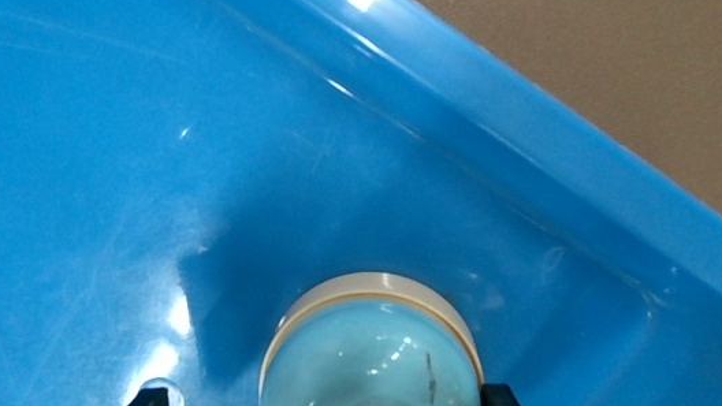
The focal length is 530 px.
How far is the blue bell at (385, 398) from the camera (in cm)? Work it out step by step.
Actual size ≈ 5.7 cm
Edge pixels: (259, 398), (480, 398)
Size in pixels = 480 − 259 = 221 px
Distance from the camera = focal length × actual size / size in pixels = 530 × 5.7 / 221 = 13.7 cm
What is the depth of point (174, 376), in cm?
16.7
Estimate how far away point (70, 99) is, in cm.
15.2
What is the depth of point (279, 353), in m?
0.138
